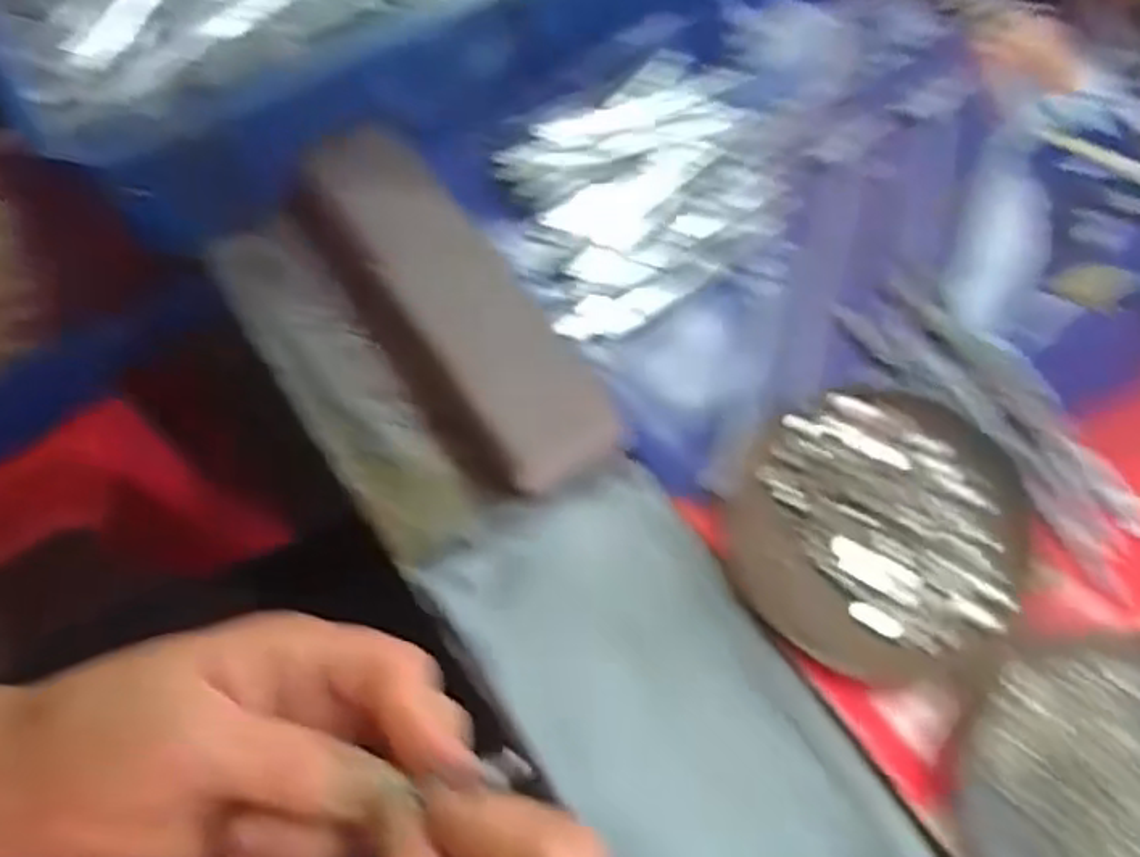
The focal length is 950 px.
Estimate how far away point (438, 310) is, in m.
0.389
